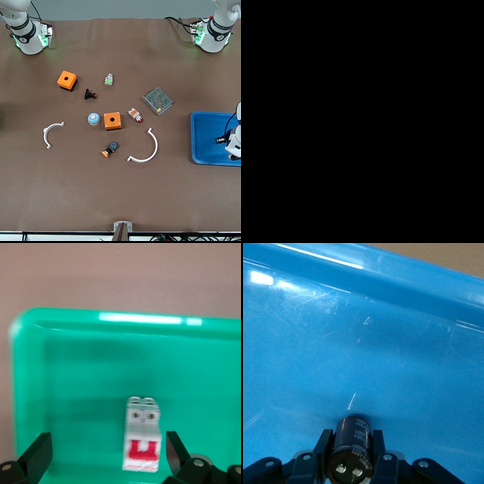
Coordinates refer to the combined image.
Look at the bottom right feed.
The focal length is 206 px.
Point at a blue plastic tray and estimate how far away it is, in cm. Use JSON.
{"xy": [353, 338], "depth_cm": 14.9}
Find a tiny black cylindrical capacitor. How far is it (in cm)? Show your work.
Position in the image: (351, 451)
Opposite edges: (333, 447), (373, 458)
Span in pixels = √((373 - 333)² + (458 - 447)²) = 41 px
True span ≈ 2.6 cm
Distance = focal length × true span / span in pixels = 206 × 2.6 / 41 = 13.1 cm
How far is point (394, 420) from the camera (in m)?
0.17
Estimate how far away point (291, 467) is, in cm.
11.4
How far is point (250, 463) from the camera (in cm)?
19.5
